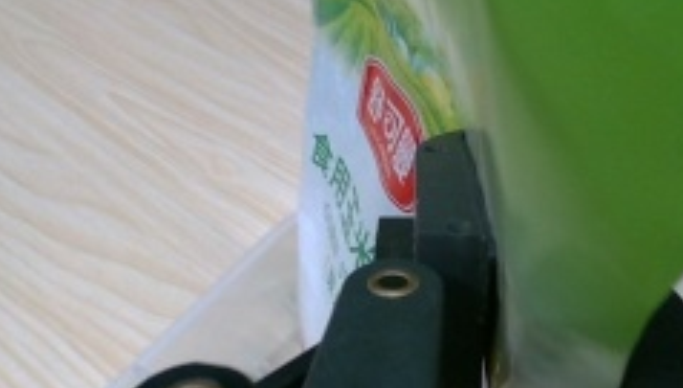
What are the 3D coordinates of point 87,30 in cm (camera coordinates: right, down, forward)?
(-16.5, -10.8, 42.3)

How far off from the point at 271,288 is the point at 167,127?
146mm

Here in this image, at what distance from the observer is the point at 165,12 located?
0.418 m

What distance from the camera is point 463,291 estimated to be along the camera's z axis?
8.1cm

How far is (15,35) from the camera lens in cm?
43.5

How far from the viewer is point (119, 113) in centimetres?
36.9

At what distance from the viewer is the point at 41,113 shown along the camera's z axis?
383 millimetres

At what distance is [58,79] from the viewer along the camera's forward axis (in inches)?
15.69

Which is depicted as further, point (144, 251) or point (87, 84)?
point (87, 84)

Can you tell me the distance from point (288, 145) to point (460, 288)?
0.832ft

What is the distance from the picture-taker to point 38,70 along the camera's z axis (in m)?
0.408

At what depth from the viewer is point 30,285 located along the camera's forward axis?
313 millimetres

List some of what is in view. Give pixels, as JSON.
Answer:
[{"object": "green pouch", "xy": [497, 90]}]

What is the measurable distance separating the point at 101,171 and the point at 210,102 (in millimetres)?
67

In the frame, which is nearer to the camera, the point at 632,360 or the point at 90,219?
the point at 632,360

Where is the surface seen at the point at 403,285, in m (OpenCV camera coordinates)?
(0.008, 0.011, 0.075)

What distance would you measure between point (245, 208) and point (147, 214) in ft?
0.164

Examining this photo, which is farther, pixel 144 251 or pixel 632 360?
pixel 144 251
